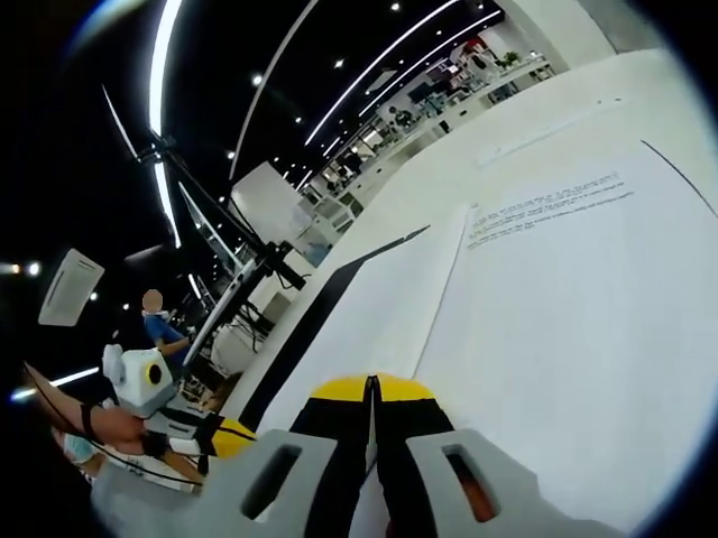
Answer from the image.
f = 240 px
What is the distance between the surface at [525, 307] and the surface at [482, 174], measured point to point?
24.8 cm
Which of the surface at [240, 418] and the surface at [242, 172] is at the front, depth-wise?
the surface at [240, 418]
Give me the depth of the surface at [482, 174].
27.7 cm
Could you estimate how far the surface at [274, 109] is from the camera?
320.5 cm
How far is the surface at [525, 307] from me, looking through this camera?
9.9 cm
